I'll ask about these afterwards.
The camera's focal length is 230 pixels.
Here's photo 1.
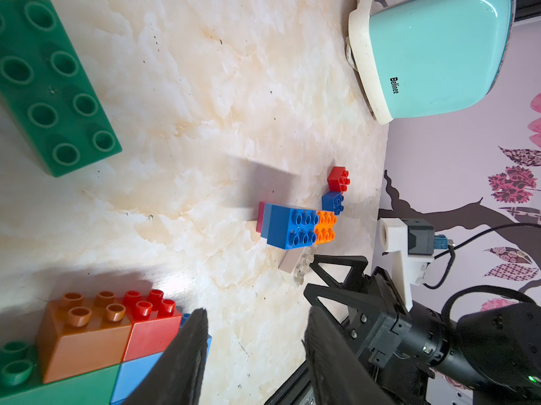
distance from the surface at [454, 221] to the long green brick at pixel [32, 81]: 83.3 cm.
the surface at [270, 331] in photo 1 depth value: 28.8 cm.
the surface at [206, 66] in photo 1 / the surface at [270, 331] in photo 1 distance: 27.9 cm.
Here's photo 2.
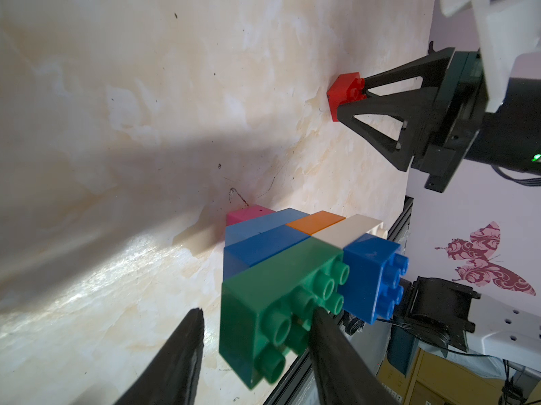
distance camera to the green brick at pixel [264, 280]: 8.4 cm.
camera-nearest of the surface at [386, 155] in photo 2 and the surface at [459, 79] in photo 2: The surface at [459, 79] in photo 2.
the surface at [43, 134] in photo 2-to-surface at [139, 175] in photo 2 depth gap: 2.9 cm.
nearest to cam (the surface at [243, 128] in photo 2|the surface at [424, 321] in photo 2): The surface at [243, 128] in photo 2.
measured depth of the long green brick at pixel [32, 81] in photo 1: 8.1 cm.
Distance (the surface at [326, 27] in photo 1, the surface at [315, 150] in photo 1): 15.7 cm.
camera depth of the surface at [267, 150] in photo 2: 17.1 cm.
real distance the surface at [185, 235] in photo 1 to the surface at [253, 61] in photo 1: 15.8 cm.
